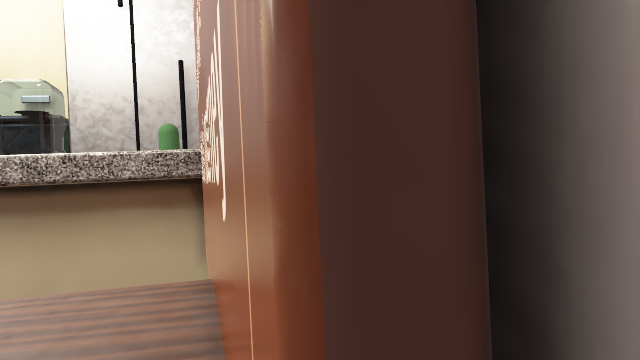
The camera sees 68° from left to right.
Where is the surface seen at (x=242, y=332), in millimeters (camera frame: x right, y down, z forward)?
(-31, 62, 191)

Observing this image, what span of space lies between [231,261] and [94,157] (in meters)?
0.987

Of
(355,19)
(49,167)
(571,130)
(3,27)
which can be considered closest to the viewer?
(355,19)

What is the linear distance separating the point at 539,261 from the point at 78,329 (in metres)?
0.464

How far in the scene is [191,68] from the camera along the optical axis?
2.861 metres

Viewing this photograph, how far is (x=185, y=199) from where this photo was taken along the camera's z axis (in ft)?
3.982

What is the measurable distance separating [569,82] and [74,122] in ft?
9.780

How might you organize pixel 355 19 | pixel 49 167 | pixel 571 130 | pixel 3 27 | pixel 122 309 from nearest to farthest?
pixel 355 19, pixel 571 130, pixel 122 309, pixel 49 167, pixel 3 27

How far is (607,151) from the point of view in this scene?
0.107m

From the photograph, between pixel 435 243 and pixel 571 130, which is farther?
pixel 571 130

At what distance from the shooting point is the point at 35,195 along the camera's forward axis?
1127 mm

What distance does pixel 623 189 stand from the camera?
0.339 feet

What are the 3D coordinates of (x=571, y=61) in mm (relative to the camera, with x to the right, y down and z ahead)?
(61, -29, 116)

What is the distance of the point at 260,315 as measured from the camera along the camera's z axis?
5.05 inches

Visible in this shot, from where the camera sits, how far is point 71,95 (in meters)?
2.694

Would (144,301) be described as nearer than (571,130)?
No

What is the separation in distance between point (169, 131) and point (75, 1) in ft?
3.162

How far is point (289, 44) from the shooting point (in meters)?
0.094

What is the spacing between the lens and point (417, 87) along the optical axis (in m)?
0.095

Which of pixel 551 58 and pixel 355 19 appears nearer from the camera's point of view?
pixel 355 19

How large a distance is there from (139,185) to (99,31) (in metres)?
1.954

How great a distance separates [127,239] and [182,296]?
0.676 metres

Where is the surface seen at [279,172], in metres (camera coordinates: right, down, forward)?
(-0.008, -0.002, 0.097)
